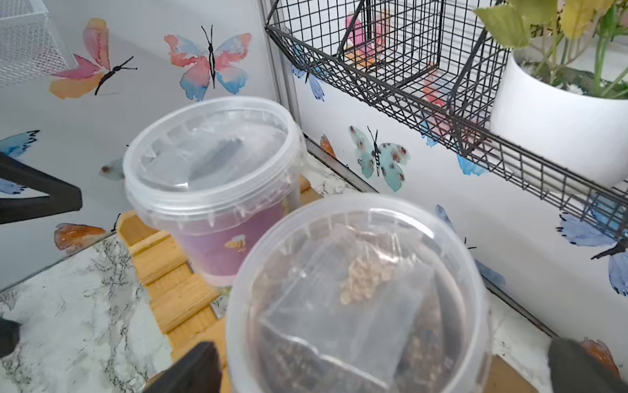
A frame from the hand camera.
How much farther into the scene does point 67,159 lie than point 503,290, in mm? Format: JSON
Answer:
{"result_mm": 160}
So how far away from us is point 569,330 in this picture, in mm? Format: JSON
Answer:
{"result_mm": 386}
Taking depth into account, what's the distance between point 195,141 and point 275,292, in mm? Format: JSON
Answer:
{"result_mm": 81}
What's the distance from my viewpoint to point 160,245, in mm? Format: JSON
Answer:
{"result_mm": 205}
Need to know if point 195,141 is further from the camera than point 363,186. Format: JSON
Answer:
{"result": false}
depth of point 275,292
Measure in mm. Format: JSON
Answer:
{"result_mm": 96}
